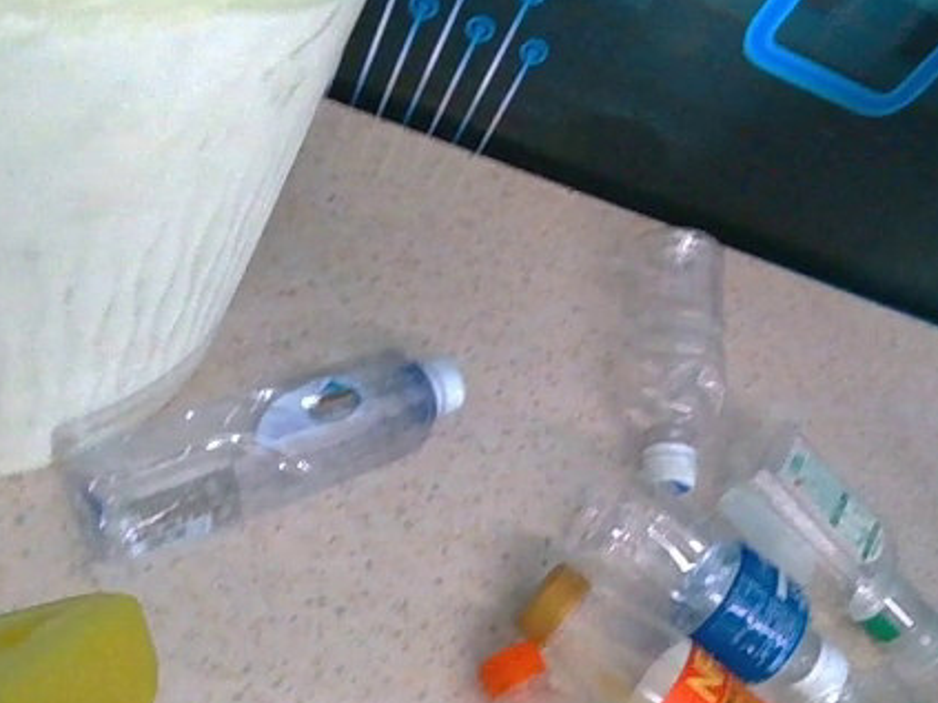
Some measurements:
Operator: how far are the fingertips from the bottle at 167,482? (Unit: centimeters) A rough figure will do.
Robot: 30cm
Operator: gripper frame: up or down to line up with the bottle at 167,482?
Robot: Down
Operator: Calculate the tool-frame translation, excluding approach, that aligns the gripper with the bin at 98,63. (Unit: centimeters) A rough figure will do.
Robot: Left 10cm, up 4cm
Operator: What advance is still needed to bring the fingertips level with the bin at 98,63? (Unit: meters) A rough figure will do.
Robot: 0.11m
